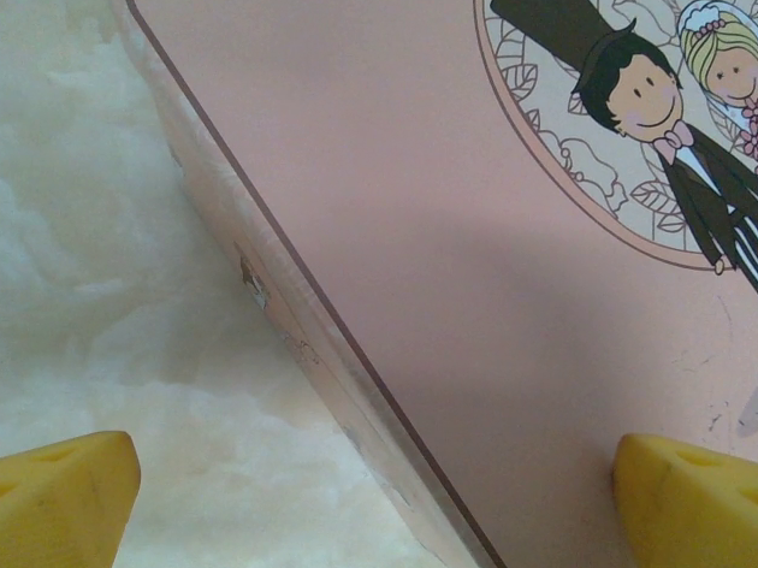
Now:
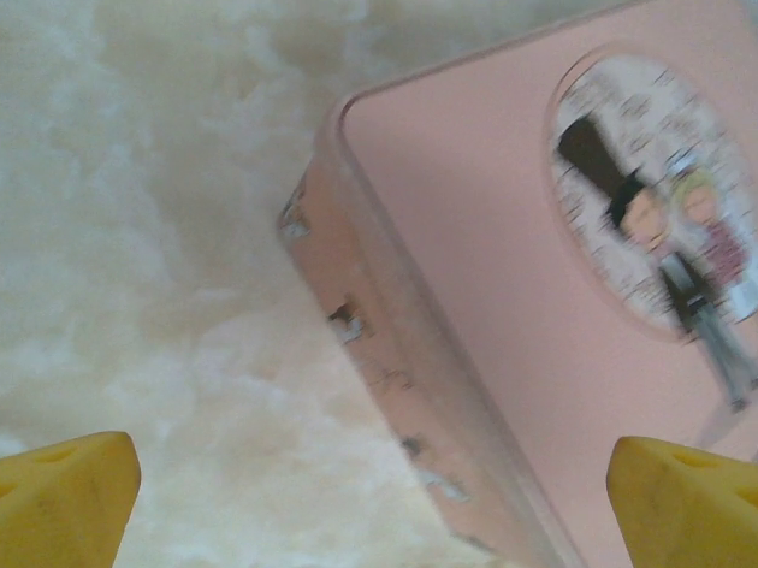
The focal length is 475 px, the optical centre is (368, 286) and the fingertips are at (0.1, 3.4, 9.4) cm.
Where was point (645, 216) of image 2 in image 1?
[641, 93]
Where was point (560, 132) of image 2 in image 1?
out of view
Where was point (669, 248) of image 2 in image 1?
[682, 139]
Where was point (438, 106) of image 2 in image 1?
out of view
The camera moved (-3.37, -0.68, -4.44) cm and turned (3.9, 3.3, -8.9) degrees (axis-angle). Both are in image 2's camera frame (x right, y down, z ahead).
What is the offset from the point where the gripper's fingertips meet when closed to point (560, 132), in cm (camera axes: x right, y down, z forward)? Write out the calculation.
Same point in image 1: out of view, so can't triangulate
Estimated depth ≈ 16.7 cm
Right of the camera = (x − centre x) × depth ÷ focal length = (560 − 368) × 16.7 ÷ 475 = 6.8 cm
Down from the camera = (y − centre y) × depth ÷ focal length = (132 − 286) × 16.7 ÷ 475 = -5.4 cm
From the fingertips = (right, down, depth) − fingertips = (6.8, -5.4, 16.7) − (0.1, 3.4, 9.4) = (6.7, -8.8, 7.3) cm
Between the fingers? no
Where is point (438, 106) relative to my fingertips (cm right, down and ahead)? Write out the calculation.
Same point in image 1: out of view, so can't triangulate
Estimated depth ≈ 14.9 cm
Right of the camera = (x − centre x) × depth ÷ focal length = (438 − 368) × 14.9 ÷ 475 = 2.2 cm
Down from the camera = (y − centre y) × depth ÷ focal length = (106 − 286) × 14.9 ÷ 475 = -5.6 cm
From the fingertips = (right, down, depth) − fingertips = (2.2, -5.6, 14.9) − (0.1, 3.4, 9.4) = (2.1, -9.0, 5.5) cm
Between the fingers? no
